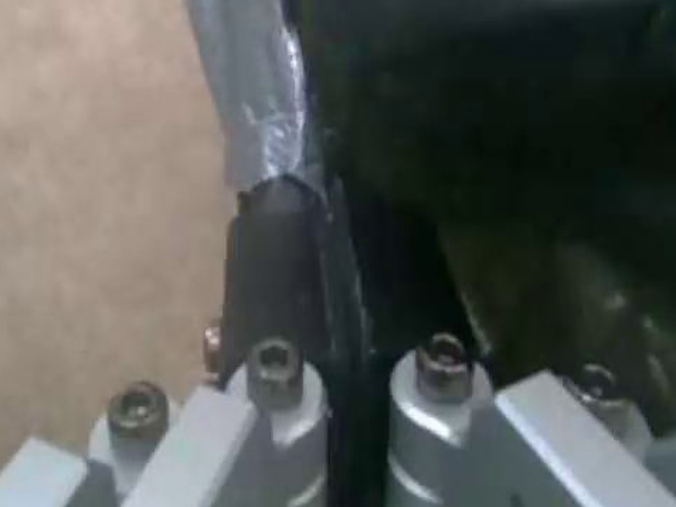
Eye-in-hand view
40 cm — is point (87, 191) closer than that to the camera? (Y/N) N
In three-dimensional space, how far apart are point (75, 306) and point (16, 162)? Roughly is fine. approx. 13 cm
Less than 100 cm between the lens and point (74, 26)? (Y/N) Y
